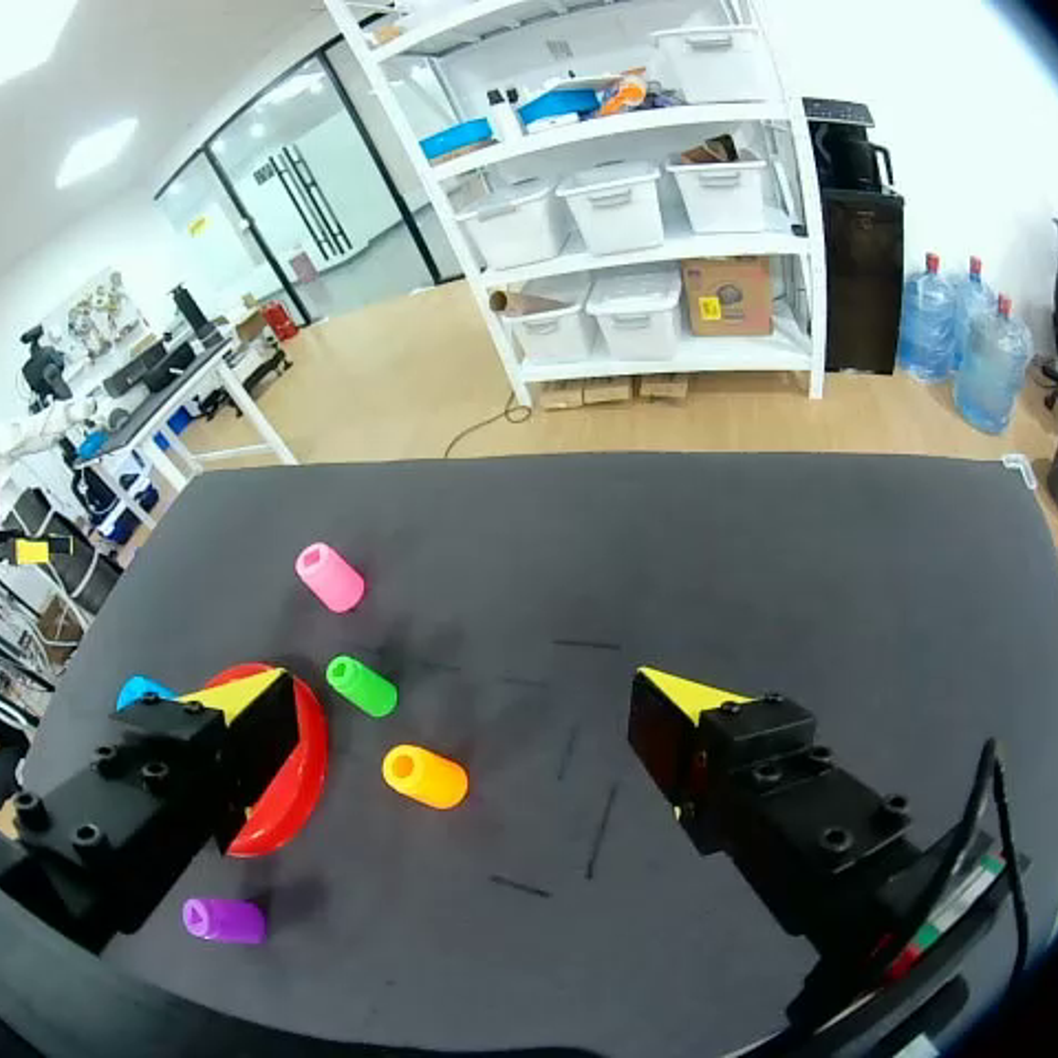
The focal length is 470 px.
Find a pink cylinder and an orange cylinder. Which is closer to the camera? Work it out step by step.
Pink cylinder: at (320, 567), depth ≈ 36.6 cm
Orange cylinder: at (419, 772), depth ≈ 22.3 cm
Comparison: 22.3 < 36.6
Answer: orange cylinder
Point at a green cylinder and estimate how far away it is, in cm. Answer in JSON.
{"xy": [355, 682], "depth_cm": 28.6}
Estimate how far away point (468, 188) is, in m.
1.47
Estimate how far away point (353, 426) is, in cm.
221.9
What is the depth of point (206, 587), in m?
0.51
